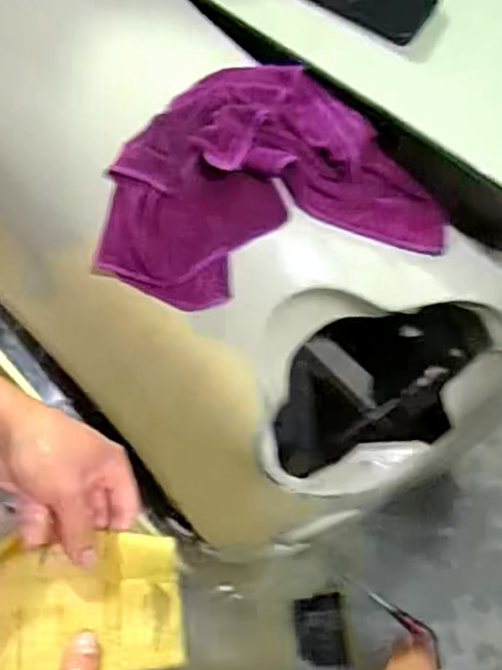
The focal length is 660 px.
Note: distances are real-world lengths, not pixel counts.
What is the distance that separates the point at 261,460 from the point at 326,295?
0.189 m

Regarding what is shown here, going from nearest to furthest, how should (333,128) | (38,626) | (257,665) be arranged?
1. (38,626)
2. (333,128)
3. (257,665)

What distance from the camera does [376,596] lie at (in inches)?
49.87

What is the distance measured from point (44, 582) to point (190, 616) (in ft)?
2.777

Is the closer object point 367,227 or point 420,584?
point 367,227

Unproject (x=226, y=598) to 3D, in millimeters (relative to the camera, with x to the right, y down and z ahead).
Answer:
(-46, 499, 1275)

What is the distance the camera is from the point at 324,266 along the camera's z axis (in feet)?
1.803

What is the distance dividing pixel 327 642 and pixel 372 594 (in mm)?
122

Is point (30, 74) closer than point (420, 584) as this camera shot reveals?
Yes

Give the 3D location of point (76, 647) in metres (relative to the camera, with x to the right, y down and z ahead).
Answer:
(-0.119, 0.215, 0.468)

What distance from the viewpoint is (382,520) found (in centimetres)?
132.2

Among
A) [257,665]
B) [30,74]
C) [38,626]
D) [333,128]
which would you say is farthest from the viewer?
[257,665]

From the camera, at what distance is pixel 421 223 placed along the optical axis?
23.12 inches

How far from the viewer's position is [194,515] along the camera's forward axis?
84.4cm

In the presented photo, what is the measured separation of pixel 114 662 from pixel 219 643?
84.5 centimetres

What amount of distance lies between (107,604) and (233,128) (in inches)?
14.43

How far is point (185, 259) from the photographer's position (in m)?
0.549

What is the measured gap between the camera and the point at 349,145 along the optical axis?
1.824 feet

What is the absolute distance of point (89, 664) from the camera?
1.505 feet

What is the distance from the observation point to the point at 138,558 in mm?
491

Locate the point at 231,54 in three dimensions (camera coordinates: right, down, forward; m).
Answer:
(-0.018, -0.255, 0.589)

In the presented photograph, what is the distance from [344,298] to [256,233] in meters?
0.093

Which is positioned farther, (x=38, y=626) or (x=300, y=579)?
(x=300, y=579)
